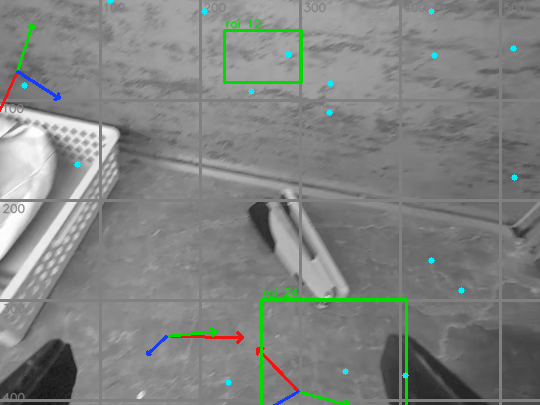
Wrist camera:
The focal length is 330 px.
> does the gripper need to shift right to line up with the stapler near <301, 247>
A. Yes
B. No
A. Yes
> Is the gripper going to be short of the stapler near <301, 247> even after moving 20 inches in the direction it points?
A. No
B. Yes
A. No
